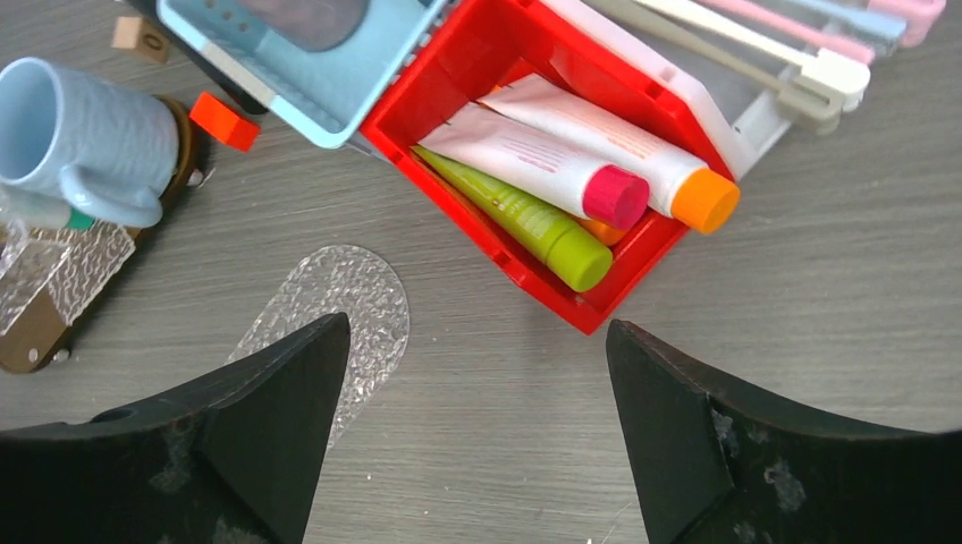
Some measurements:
The 3D distance between the white toothpaste tube at x=559, y=172 and the light blue mug at x=89, y=130 comes to 33.5 cm.
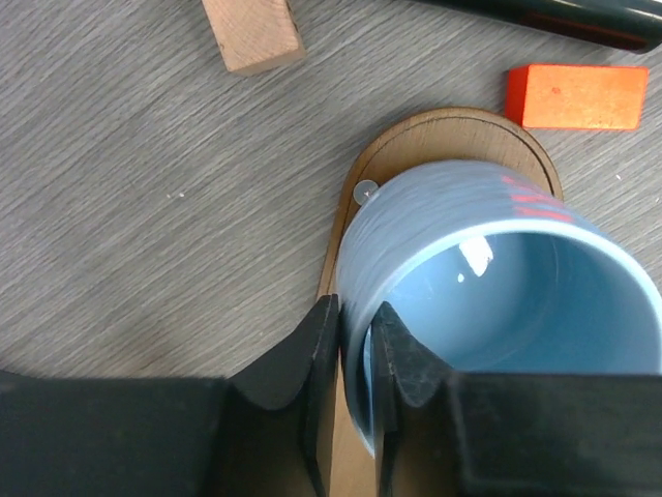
The 3D distance between the light blue mug at x=513, y=289 and the orange block at x=568, y=97 comes to 8.2 cm.
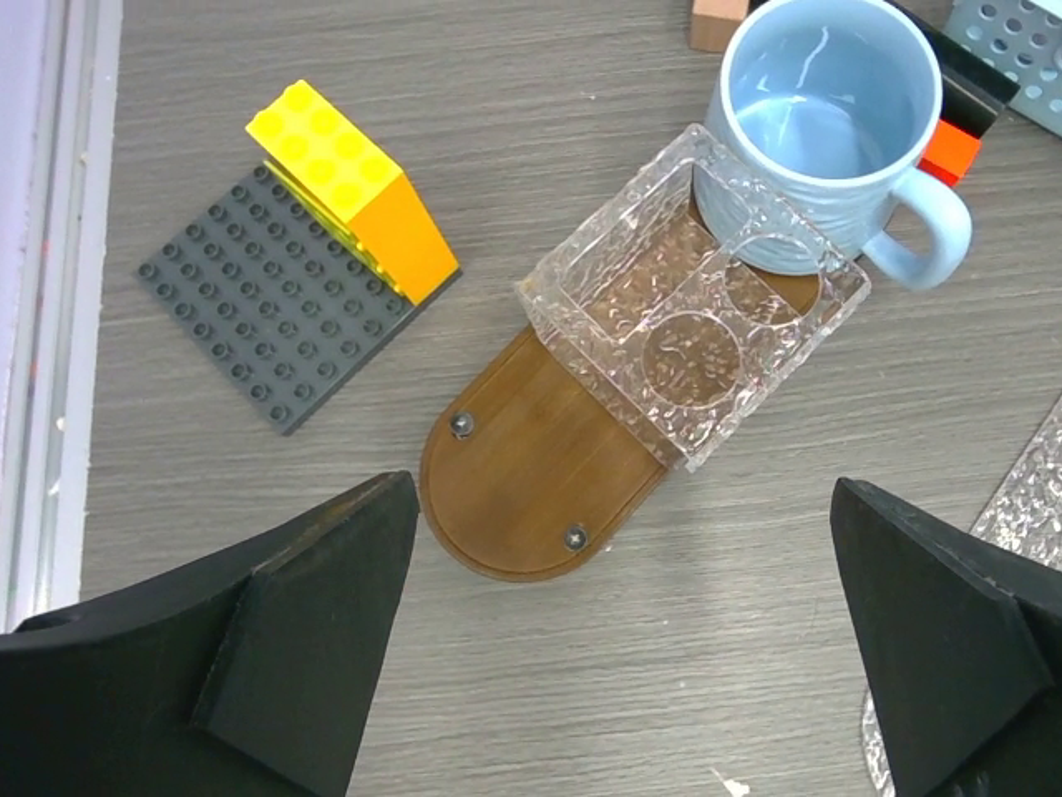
The 3D distance between the grey baseplate at x=284, y=308 and the yellow brick at x=332, y=161 comes to 11.9 cm.
